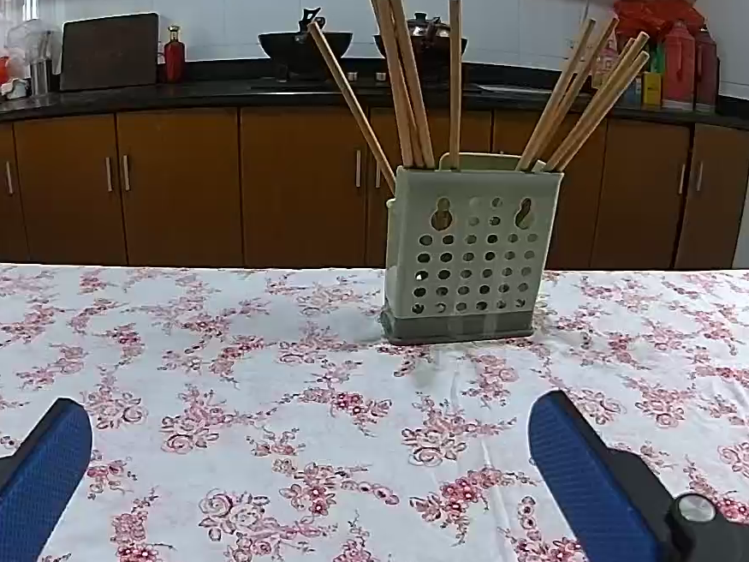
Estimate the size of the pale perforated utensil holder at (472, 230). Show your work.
Actual span ≈ 14.9 cm
Edges: (466, 339), (477, 154)
Span in the image = sqrt((477 - 466)^2 + (339 - 154)^2) = 185 px
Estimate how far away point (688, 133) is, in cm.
144.9
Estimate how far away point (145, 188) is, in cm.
152.1
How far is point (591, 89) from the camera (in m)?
1.878
